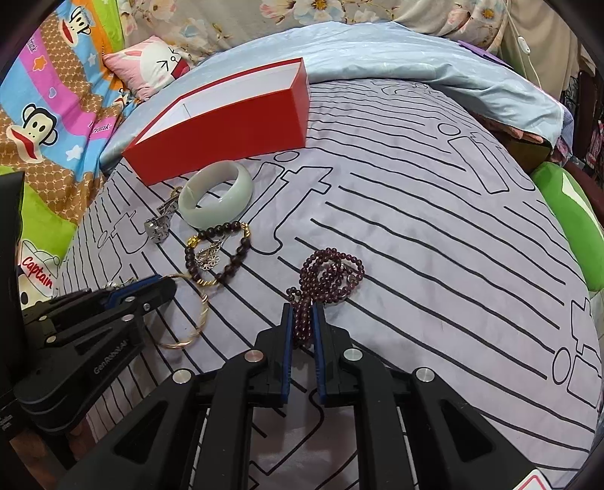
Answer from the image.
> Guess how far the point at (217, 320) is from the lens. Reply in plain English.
From the lens, the point at (217, 320) is about 143 millimeters away.
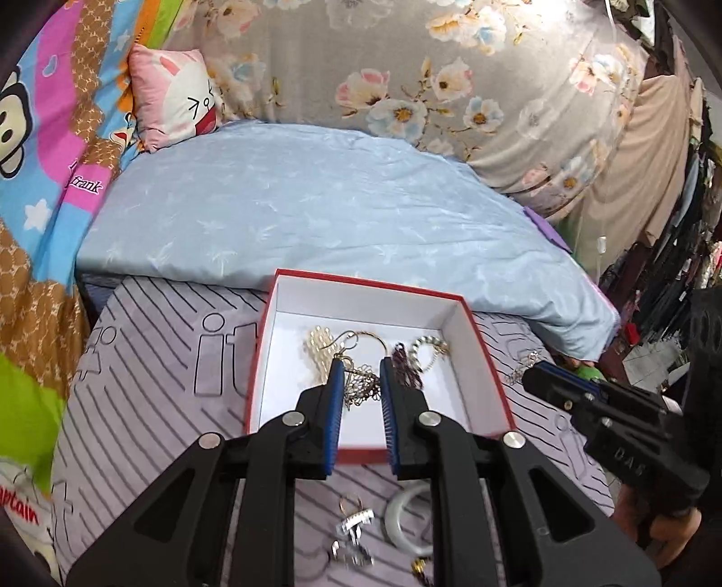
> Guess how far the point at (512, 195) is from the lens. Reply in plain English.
From the lens, the point at (512, 195) is about 1051 millimeters away.
